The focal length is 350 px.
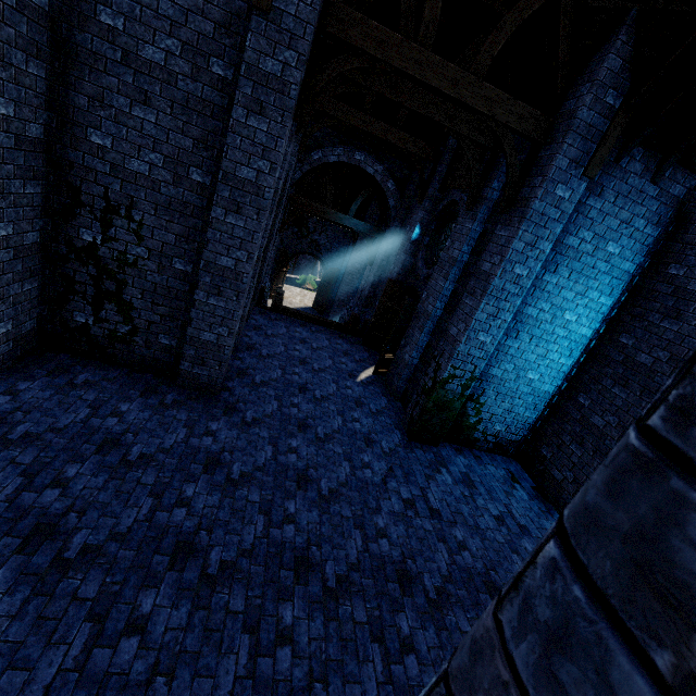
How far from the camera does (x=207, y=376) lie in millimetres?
6957

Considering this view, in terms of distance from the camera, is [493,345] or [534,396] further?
[534,396]

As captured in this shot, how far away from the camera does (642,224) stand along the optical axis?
7016mm

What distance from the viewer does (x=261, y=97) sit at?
5195 millimetres

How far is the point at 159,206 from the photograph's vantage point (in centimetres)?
588

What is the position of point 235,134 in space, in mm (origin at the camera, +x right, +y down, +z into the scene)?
(-1730, -3284, 5348)

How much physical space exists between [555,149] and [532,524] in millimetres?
7162

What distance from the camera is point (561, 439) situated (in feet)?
26.8

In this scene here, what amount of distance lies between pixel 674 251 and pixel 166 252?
384 inches

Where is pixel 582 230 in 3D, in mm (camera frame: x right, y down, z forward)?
(4656, -2344, 6914)

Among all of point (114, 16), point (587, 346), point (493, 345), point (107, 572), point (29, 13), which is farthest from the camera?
point (587, 346)

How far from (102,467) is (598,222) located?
31.4 ft

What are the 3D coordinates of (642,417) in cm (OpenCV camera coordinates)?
(43, 10, 50)

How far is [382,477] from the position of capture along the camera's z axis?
6715 millimetres

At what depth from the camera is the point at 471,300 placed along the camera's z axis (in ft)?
24.1

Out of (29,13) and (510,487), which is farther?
(510,487)

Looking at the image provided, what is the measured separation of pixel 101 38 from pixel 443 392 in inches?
326

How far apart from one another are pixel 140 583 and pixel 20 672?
3.31 feet

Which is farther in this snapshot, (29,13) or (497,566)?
(497,566)

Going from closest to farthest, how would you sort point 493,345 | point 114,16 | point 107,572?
1. point 107,572
2. point 114,16
3. point 493,345

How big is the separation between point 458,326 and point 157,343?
6.20m

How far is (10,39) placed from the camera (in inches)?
165

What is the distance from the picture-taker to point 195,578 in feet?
13.1
